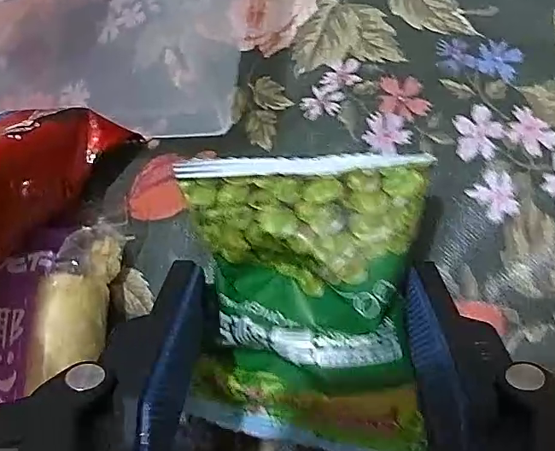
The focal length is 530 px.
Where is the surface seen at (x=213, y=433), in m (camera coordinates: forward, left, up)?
(0.119, 0.015, -0.050)

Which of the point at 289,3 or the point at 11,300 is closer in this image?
the point at 11,300

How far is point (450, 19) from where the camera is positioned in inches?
5.90

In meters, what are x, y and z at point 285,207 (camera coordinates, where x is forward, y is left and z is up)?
(0.115, -0.002, 0.004)

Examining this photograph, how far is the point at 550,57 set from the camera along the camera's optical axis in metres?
0.134

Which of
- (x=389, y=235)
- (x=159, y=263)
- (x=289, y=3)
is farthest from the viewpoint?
(x=289, y=3)

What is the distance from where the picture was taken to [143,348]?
87 millimetres

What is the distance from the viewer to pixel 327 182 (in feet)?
0.375

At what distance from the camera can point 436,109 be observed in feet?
0.451

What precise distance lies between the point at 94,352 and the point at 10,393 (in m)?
0.024

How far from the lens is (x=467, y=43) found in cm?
14.4

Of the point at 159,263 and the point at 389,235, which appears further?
the point at 159,263

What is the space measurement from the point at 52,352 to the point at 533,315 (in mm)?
112

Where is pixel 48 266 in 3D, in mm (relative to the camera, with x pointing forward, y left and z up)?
(124, 57, -12)

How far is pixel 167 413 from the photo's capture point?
3.24 inches

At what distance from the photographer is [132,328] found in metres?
0.093

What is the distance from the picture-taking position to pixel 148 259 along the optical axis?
0.140 metres

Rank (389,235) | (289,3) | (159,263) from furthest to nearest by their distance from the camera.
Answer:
(289,3), (159,263), (389,235)

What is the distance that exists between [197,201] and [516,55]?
0.328 feet

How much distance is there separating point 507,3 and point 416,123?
2.20 inches

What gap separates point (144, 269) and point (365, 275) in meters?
0.061
